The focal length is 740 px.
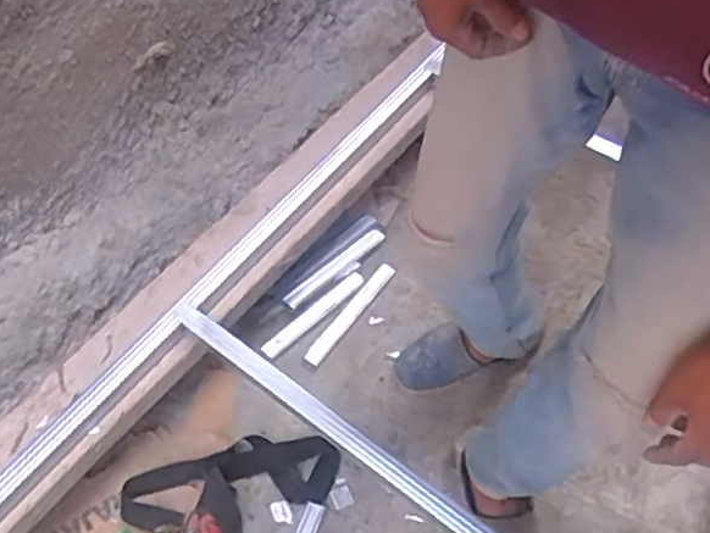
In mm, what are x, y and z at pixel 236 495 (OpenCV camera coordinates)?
(-176, 339, 1096)

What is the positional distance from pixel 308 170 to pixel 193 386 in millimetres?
390

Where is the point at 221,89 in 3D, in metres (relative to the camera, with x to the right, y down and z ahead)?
(-0.212, -0.281, 1.174)

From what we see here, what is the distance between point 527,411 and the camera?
0.934m

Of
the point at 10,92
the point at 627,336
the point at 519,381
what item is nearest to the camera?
the point at 627,336

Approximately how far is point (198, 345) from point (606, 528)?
0.670 metres

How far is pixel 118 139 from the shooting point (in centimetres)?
103.7

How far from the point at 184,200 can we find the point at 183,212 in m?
0.019

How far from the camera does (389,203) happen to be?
1.394 m

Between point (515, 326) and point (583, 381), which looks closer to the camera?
point (583, 381)

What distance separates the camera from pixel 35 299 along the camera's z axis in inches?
38.81

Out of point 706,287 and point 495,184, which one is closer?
point 706,287

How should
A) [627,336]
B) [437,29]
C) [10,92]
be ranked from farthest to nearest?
[10,92]
[627,336]
[437,29]

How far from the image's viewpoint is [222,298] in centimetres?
107.6

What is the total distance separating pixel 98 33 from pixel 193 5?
0.175 m

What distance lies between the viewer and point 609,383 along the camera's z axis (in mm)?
716

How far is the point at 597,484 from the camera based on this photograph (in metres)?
1.175

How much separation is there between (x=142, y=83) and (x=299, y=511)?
65.7 cm

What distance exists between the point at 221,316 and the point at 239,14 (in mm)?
469

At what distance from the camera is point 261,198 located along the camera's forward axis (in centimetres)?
118.0

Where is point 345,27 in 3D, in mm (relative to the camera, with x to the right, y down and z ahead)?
(-17, -444, 1377)

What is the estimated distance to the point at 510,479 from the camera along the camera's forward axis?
1.031m

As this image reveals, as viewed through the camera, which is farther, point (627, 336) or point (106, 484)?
point (106, 484)
